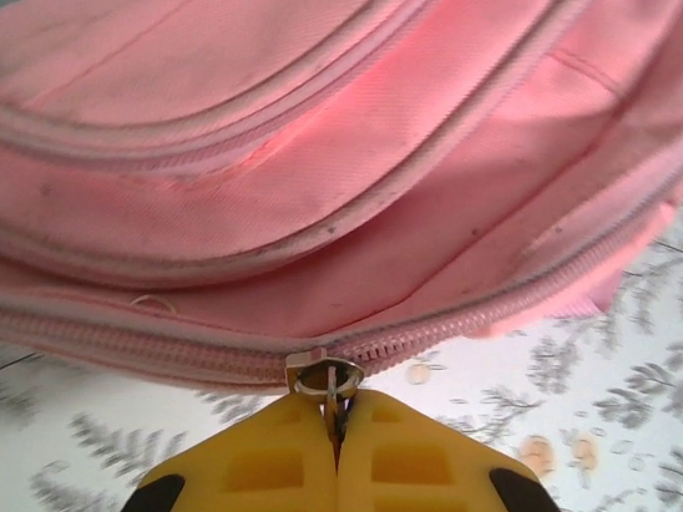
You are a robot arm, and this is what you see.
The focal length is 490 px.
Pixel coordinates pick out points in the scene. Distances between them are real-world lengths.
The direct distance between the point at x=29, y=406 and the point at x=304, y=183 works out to 0.112 m.
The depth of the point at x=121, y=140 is 0.121 m.
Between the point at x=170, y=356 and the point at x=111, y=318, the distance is 0.016 m.
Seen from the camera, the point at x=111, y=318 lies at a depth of 0.104 m.
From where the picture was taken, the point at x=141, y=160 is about 0.123 m away.
